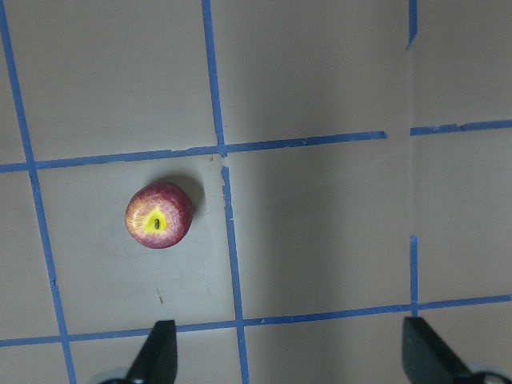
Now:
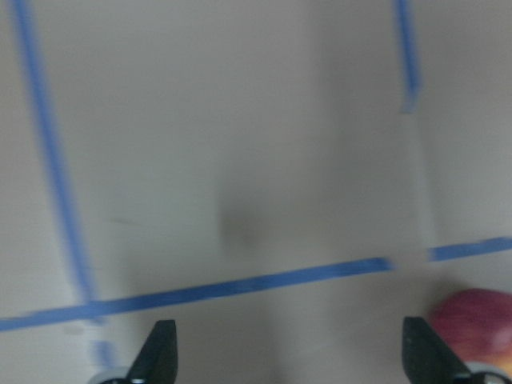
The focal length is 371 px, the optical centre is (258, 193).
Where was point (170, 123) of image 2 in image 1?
[270, 46]
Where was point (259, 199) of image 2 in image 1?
[316, 93]
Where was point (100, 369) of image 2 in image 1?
[224, 181]
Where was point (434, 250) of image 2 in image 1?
[411, 129]
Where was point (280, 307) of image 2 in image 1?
[322, 155]
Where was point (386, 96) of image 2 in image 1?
[392, 37]
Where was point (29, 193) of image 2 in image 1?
[193, 81]
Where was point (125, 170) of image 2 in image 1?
[244, 72]
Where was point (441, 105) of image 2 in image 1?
[424, 44]
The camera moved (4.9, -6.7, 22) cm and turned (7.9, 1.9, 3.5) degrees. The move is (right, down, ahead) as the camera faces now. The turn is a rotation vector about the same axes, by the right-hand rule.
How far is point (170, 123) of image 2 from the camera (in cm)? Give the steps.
Same point in image 1: (270, 46)
Lens distortion: small
With the camera's turn undone = (270, 46) rotated by (-7.9, -1.9, -3.5) degrees = (250, 102)
Shift in x = 250 - 170 = 80 px
Pixels from centre = 250 - 258 = -8 px
Depth = (focal length * move right - pixels from centre * move ahead) / shift = (371 * 4.9 - (-8) * 22) / 80 = (1817.9 - (-176)) / 80 = 1993.9 / 80 = 24.9 cm
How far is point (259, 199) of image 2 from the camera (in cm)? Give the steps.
Same point in image 1: (316, 93)
Lens distortion: small
With the camera's turn undone = (316, 93) rotated by (-7.9, -1.9, -3.5) degrees = (298, 144)
Shift in y = 144 - 199 = -55 px
Pixels from centre = 144 - 193 = -49 px
Depth = (focal length * move down - pixels from centre * move ahead) / shift = (371 * (-6.7) - (-49) * 22) / (-55) = (-2485.7 - (-1078)) / (-55) = -1407.7 / (-55) = 25.6 cm
